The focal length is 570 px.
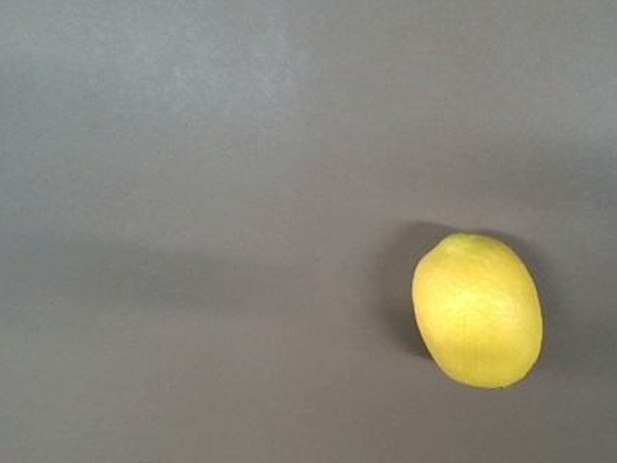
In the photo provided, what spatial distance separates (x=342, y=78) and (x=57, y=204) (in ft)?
0.58

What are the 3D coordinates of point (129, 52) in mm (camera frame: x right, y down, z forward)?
(-93, -94, 320)

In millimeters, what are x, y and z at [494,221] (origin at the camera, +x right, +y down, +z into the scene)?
(103, -5, 307)

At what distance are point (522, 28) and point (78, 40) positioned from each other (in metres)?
0.23

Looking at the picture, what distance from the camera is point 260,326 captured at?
340 mm

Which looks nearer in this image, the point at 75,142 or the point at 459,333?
the point at 459,333

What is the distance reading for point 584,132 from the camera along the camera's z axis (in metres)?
0.29

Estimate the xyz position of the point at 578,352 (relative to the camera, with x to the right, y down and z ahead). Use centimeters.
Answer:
(15.8, 7.1, 31.4)

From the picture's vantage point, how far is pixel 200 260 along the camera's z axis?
338 mm

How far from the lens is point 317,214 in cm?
32.2

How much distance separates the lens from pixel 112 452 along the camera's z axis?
0.37 metres

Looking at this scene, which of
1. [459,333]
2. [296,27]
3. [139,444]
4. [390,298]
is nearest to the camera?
[459,333]

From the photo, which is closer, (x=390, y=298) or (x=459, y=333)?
(x=459, y=333)

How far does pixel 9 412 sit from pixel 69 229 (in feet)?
0.44

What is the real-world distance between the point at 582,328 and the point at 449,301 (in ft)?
0.35

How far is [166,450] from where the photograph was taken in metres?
0.37

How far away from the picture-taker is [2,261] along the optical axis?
35.6 centimetres

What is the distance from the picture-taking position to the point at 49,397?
0.37 m

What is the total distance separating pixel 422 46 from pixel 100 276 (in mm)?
225

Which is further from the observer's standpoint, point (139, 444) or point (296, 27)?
point (139, 444)

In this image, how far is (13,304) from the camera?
361 millimetres

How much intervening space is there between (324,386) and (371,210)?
112mm

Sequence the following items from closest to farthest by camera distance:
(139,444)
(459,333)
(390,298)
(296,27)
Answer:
1. (459,333)
2. (296,27)
3. (390,298)
4. (139,444)
